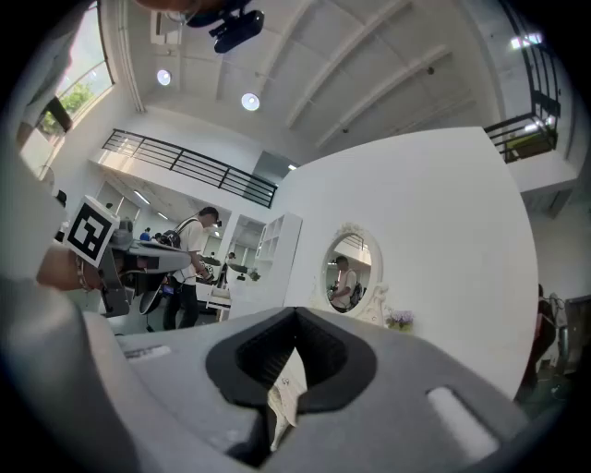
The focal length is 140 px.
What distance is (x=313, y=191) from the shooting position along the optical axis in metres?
1.91

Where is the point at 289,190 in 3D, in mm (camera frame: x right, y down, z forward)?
(-175, -1019, 3012)

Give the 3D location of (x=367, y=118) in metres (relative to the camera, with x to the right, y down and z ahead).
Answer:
(2.296, -3.829, 3.424)

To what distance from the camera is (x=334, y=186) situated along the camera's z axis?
147.5 cm

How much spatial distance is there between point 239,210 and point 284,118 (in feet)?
13.06

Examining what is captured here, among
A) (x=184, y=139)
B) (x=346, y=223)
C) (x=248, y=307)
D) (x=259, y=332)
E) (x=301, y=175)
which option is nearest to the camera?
(x=259, y=332)

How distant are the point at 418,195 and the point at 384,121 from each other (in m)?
4.81

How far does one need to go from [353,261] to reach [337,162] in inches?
51.41

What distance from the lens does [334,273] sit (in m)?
1.07

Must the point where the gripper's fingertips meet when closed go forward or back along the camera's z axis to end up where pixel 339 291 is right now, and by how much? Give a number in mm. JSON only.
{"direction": "forward", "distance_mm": 858}

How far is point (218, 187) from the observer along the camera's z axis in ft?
11.30

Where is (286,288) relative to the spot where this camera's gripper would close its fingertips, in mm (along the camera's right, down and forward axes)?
(-121, 581, 1511)

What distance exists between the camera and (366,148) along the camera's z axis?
1186 mm

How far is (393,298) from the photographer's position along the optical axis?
1.954 ft

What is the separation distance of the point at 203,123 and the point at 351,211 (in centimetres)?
603.8

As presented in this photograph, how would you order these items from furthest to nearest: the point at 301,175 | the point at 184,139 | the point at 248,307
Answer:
the point at 184,139, the point at 301,175, the point at 248,307

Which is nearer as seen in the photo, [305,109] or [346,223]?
[346,223]

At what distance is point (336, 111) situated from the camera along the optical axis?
144.01 inches

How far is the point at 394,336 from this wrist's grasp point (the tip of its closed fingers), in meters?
0.08

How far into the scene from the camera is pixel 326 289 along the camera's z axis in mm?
1081

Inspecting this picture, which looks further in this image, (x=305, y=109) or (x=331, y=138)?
(x=331, y=138)

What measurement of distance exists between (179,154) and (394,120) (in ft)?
22.05

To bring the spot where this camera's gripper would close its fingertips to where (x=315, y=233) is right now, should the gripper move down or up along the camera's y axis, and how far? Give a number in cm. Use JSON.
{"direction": "up", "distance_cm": 8.6}

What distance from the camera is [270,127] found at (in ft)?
14.85

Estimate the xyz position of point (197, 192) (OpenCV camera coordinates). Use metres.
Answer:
(-2.652, -1.159, 3.126)

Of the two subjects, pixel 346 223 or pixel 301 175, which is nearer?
pixel 346 223

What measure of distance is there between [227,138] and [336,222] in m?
5.25
